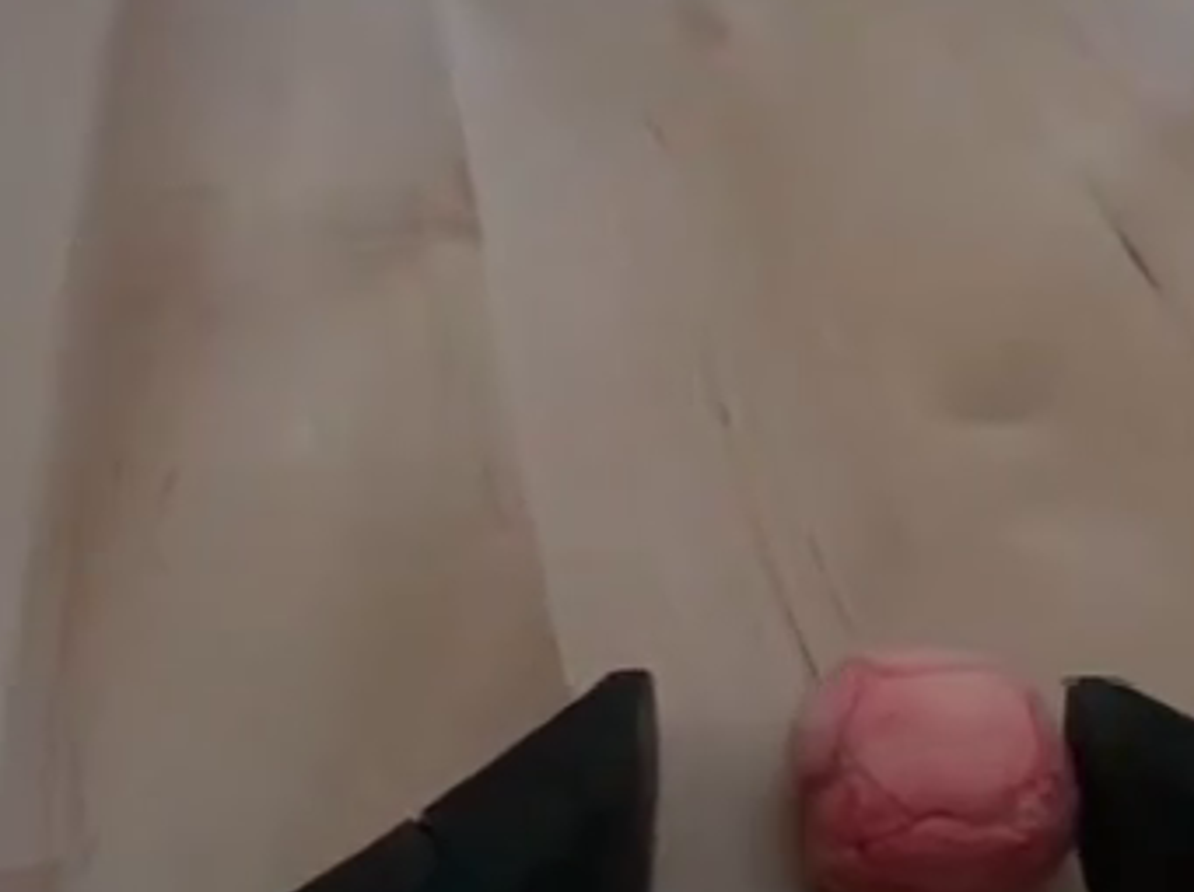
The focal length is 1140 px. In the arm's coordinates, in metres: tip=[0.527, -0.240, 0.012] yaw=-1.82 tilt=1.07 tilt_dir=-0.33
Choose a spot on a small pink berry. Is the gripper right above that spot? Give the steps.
Small pink berry: at (933, 788)
Where the gripper would land: (861, 739)
Offset right in the image: about 0.004 m
Offset up in the image: about -0.009 m
Image right, in the arm's axes = (cos(yaw), sin(yaw)) = (cos(-1.82), sin(-1.82)) = (-0.247, -0.969)
Image up, in the arm's axes = (-sin(yaw), cos(yaw)) = (0.969, -0.247)
Move = offset right * image right + offset up * image up = 0.004 * (-0.247, -0.969) + (-0.009) * (0.969, -0.247) = (-0.010, -0.002) m
New position = tip + move = (0.527, -0.240) + (-0.010, -0.002) = (0.517, -0.242) m
Length of the move = sqrt((-0.010)^2 + (-0.002)^2) = 0.010 m
Lined up (within 0.02 m)? 0.010 < 0.02, so yes
